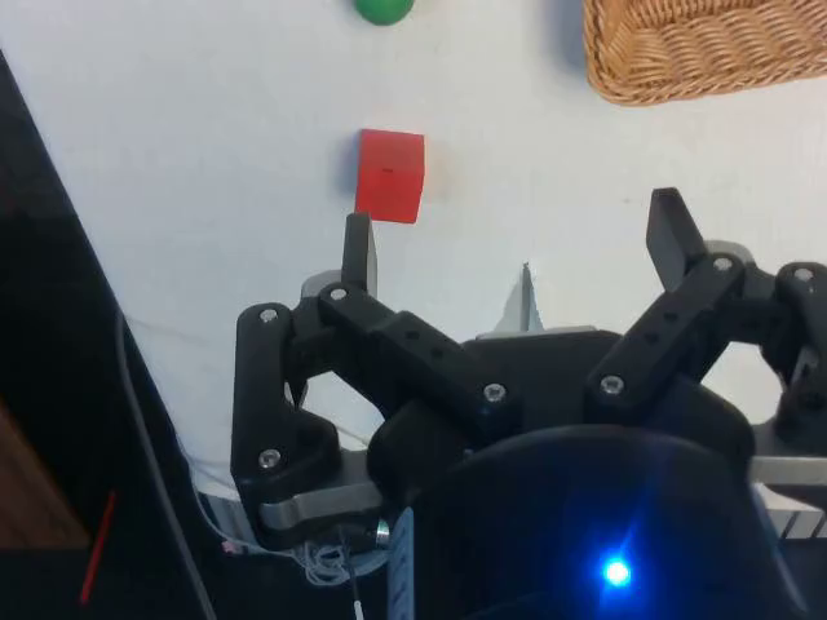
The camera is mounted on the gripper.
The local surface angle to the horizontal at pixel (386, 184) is 0°.
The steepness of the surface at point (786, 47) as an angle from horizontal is 79°.
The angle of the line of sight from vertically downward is 45°.
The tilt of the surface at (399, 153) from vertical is 0°.
